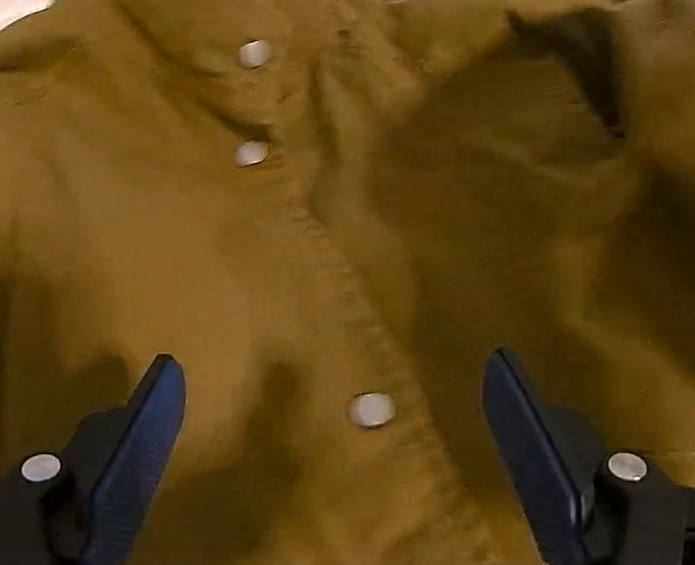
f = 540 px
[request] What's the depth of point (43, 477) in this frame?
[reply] 7.0 cm.
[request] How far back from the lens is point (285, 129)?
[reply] 21.6 cm.
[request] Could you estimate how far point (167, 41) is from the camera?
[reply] 20.4 cm.
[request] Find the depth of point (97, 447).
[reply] 8.1 cm.
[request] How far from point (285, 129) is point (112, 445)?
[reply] 16.3 cm.
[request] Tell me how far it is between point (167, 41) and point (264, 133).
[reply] 6.0 cm.
